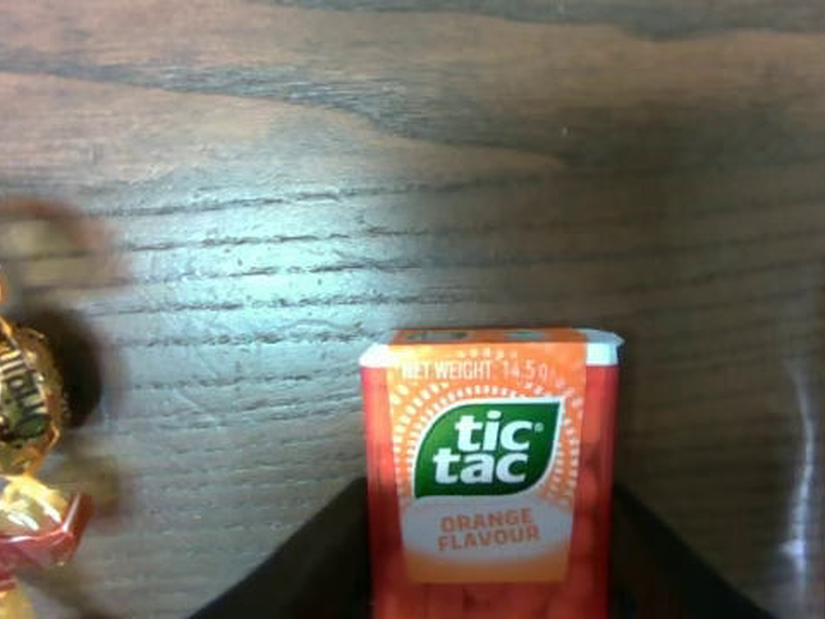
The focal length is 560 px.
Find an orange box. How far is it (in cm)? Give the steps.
Position in the image: (487, 398)
Edges: (368, 473), (611, 473)
Size in pixels = 611 - 368 = 243 px
Actual size ≈ 3.5 cm
Distance = focal length * actual size / size in pixels = 560 * 3.5 / 243 = 8.1 cm
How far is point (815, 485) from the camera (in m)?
0.101
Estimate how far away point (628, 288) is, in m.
0.096
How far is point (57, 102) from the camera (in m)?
0.089
